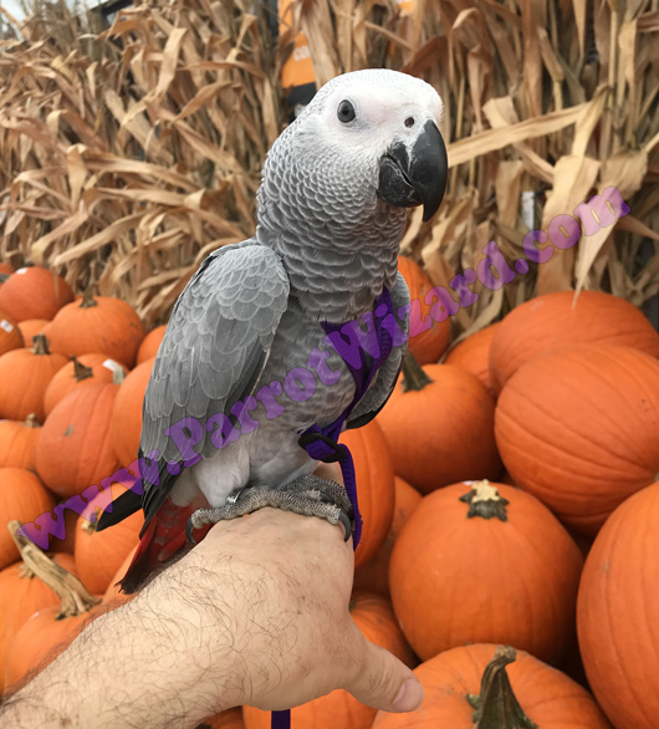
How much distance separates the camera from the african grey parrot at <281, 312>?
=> Approximately 36.0 cm
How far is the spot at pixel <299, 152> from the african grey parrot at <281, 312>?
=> Approximately 8.1 cm
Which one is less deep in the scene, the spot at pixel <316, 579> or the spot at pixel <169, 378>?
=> The spot at pixel <316, 579>
